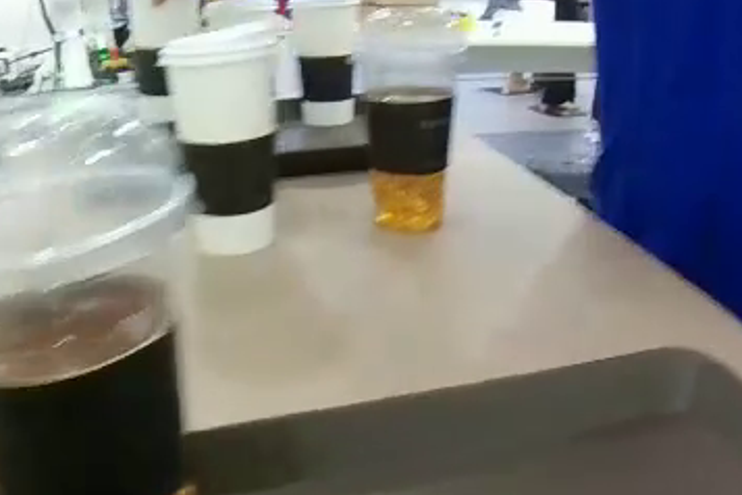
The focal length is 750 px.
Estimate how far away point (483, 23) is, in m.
2.048
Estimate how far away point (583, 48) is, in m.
1.964
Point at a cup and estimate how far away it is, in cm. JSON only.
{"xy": [223, 69], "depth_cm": 51.1}
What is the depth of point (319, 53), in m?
0.891
